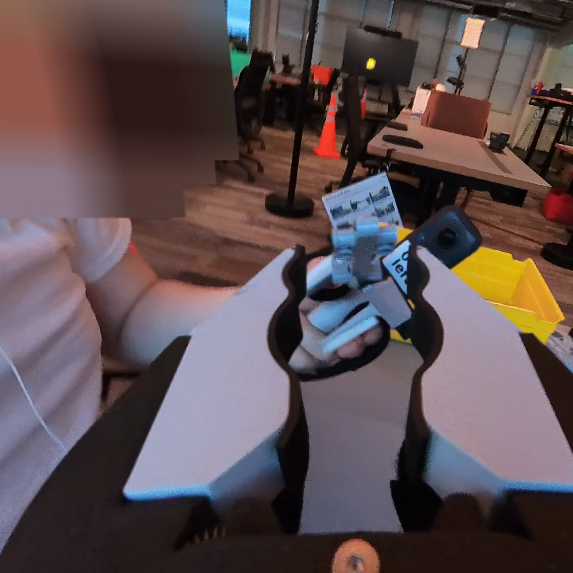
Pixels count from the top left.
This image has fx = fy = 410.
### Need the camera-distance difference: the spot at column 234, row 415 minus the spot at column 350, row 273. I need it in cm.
-9.6 centimetres

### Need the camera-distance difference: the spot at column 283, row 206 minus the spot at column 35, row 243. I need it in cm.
269.6 centimetres

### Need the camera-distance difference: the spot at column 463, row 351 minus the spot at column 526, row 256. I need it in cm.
-283.2 centimetres

